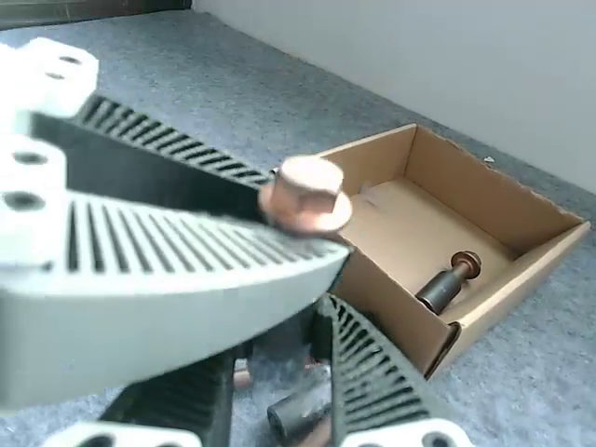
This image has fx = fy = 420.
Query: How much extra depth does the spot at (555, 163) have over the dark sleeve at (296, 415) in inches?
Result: 9.0
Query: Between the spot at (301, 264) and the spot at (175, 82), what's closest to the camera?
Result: spot at (301, 264)
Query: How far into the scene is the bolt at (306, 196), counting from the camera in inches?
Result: 3.4
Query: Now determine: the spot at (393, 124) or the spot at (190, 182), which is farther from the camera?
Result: spot at (393, 124)
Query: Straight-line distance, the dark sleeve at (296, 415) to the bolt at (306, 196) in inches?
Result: 5.5
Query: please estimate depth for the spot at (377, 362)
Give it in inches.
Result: 3.7
